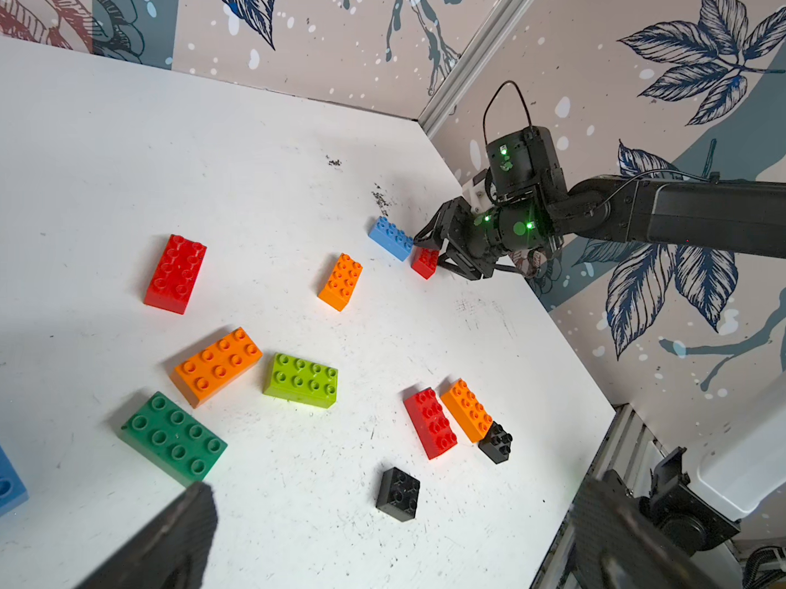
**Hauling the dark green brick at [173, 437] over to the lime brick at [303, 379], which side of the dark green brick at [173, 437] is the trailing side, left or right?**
Left

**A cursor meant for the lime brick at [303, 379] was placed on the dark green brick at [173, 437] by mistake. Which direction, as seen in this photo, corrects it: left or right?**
Right

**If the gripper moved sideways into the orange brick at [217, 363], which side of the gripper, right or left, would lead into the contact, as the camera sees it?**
Left

